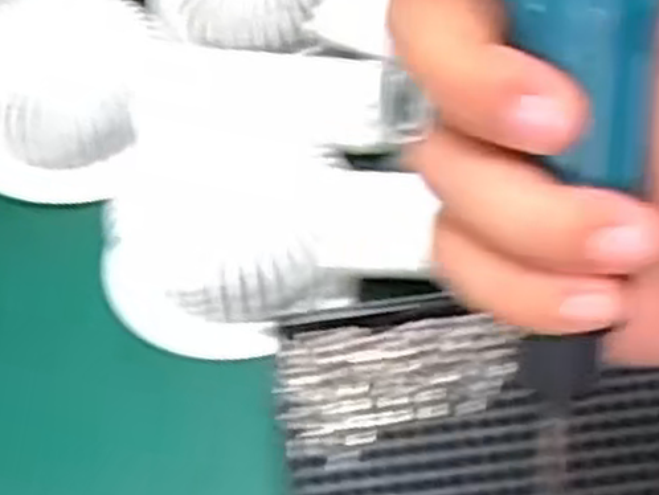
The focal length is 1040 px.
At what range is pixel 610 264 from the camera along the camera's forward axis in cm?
21.4

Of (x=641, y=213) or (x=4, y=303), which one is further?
(x=4, y=303)

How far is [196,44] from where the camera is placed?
418 millimetres

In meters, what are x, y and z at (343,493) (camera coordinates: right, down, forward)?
(0.004, 0.075, 0.312)

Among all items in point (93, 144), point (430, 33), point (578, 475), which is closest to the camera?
point (430, 33)

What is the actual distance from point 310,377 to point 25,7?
20.3 cm

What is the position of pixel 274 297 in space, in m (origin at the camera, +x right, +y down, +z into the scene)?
(-0.019, 0.017, 0.355)

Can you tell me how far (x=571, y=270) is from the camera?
216mm

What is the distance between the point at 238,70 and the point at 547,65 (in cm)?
23.1

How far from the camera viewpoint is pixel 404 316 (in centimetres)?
34.6

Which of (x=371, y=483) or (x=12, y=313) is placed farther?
(x=12, y=313)

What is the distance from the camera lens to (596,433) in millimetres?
320

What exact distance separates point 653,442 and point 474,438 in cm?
5.4

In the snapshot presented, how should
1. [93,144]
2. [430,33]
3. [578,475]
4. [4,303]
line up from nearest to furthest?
[430,33]
[578,475]
[93,144]
[4,303]

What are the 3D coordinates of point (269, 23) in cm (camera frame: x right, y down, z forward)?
(-2.4, -8.8, 41.7)

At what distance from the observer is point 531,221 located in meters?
0.21

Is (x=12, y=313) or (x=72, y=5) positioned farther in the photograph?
(x=12, y=313)

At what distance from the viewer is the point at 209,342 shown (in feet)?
1.18

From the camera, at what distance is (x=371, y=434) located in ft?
1.06

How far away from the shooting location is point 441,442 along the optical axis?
12.68 inches

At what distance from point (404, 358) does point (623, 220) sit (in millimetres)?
140

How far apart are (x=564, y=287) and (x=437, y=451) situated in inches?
4.64
